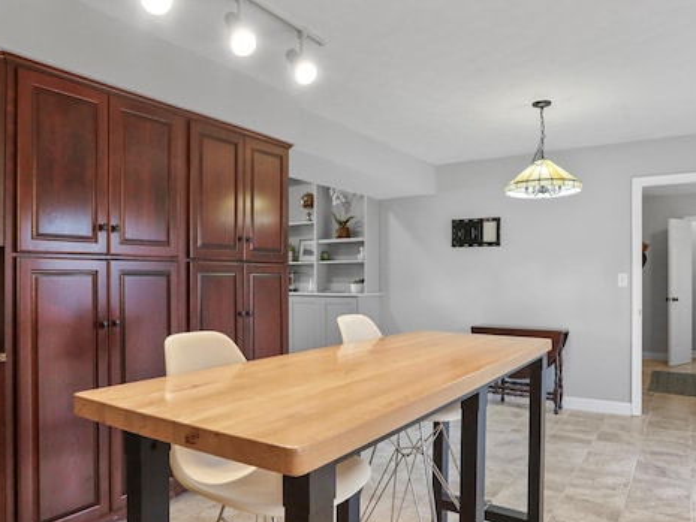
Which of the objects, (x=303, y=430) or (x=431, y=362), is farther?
(x=431, y=362)

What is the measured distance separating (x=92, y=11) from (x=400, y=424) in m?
2.35

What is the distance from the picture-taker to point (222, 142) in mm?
3071

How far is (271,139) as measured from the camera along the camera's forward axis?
3.45 m

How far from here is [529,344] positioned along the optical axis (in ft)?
7.51

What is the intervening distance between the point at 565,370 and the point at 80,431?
14.1 ft

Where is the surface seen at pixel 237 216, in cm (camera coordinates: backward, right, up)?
(-316, -67, 27)

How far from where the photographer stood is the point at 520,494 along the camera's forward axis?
2962mm

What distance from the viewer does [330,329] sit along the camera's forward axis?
6.12 m

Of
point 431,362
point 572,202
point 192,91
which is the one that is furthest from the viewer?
point 572,202

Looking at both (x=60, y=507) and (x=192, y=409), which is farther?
(x=60, y=507)

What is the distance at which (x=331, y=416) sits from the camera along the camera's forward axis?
40.0 inches

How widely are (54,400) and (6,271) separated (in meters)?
0.59

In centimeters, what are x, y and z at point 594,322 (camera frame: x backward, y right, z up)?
(-499, 227, -57)

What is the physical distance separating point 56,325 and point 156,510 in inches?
53.7

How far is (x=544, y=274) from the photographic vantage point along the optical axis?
5252 mm

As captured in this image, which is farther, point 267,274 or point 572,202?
point 572,202

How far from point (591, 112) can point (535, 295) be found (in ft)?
6.23

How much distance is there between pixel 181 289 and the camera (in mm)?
2798

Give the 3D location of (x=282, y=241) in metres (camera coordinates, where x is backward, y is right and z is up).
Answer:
(-3.50, -0.44, 0.13)

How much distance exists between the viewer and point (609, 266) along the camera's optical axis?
4932mm

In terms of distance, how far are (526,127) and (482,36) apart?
1827 millimetres

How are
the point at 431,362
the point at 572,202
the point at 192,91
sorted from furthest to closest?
the point at 572,202, the point at 192,91, the point at 431,362
